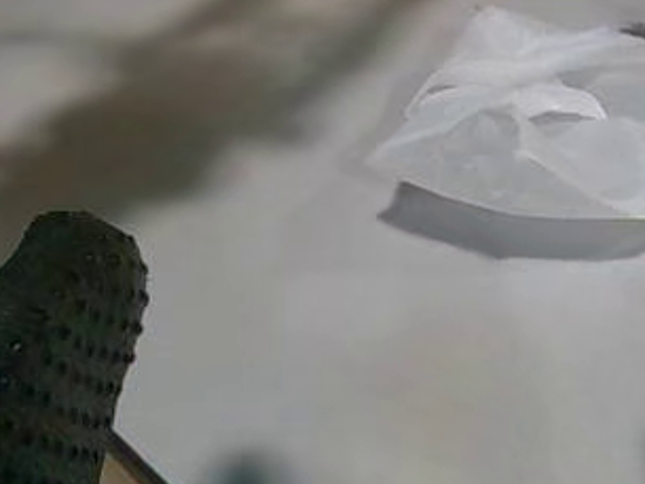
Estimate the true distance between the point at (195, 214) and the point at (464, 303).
~6.7 centimeters
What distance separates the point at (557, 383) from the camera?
~15.4 centimeters
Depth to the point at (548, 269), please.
~17.3 centimeters
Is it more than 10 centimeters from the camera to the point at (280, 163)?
yes
